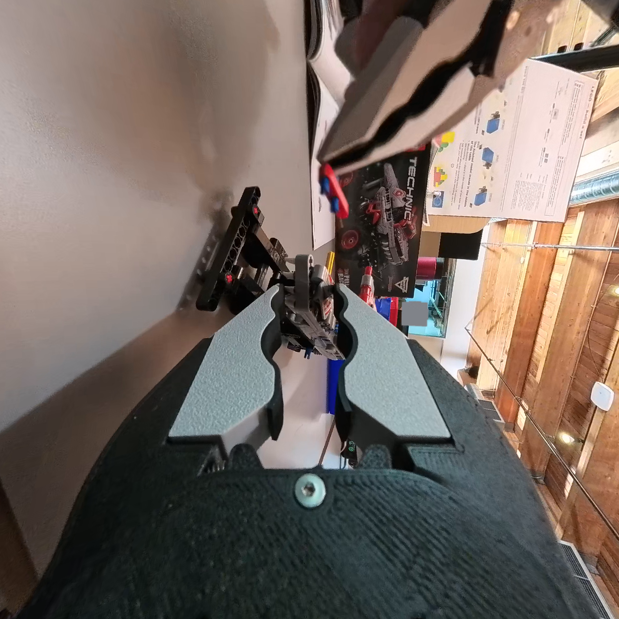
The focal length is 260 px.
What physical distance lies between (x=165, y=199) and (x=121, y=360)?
74 millimetres

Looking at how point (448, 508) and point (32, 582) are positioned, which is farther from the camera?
point (32, 582)

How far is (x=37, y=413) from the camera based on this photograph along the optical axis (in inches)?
3.26

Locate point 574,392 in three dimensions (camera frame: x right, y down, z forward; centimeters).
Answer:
(388.1, 121.7, 380.6)

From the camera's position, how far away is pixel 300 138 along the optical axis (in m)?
0.269

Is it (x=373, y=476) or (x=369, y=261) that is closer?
(x=373, y=476)

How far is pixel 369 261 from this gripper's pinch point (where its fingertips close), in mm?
327

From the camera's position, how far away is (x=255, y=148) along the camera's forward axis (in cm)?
19.1

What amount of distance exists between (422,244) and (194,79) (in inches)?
70.12

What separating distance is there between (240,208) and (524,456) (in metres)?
6.112

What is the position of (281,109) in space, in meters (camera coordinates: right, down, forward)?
(-0.024, -0.174, 0.226)

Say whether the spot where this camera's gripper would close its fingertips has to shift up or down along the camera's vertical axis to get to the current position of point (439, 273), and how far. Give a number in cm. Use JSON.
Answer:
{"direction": "up", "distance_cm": 7.4}

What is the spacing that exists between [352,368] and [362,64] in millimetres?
151

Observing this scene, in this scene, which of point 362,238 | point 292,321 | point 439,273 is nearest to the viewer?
point 292,321

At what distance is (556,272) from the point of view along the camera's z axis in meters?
4.462

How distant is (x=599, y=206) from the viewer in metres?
3.290

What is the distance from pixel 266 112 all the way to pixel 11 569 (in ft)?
0.883

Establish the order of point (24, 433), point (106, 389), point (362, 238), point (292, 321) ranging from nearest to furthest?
1. point (24, 433)
2. point (106, 389)
3. point (292, 321)
4. point (362, 238)

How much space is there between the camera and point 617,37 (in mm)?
3114

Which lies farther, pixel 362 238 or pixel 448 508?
pixel 362 238

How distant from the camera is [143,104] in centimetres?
10.7

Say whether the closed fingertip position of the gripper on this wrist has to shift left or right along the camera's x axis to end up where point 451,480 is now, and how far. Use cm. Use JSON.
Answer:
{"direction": "right", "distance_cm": 3.0}

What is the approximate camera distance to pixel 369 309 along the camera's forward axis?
0.361ft

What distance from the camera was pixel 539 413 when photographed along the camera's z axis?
4124 millimetres

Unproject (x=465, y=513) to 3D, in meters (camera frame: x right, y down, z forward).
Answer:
(0.028, 0.037, 0.047)

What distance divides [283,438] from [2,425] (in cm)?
25.3

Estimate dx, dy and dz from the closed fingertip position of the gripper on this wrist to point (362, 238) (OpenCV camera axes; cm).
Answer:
(9.1, -10.7, 29.1)
